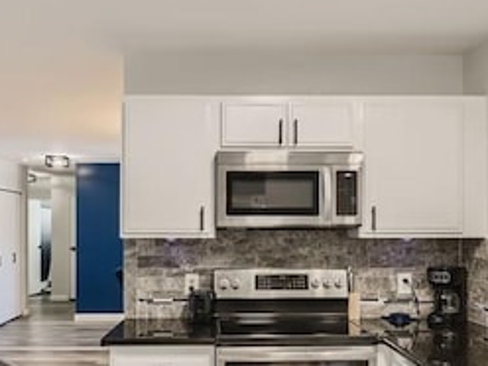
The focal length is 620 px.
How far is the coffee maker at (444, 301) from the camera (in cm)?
339.6
